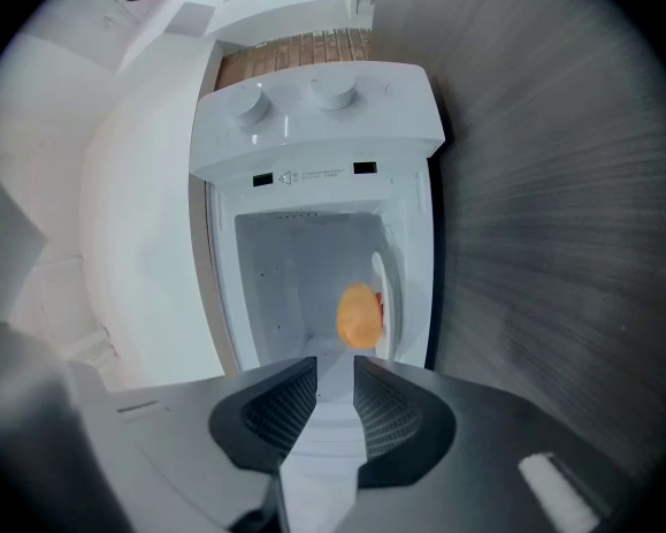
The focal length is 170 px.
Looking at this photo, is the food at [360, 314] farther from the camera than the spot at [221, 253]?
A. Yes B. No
A. Yes
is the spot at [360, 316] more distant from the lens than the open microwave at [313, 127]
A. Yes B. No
A. Yes
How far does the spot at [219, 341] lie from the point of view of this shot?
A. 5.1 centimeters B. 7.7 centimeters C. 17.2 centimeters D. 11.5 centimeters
C. 17.2 centimeters
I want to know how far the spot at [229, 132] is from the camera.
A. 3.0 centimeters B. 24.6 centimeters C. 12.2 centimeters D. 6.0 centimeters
C. 12.2 centimeters
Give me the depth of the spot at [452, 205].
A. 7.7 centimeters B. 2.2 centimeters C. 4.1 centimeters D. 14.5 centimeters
D. 14.5 centimeters
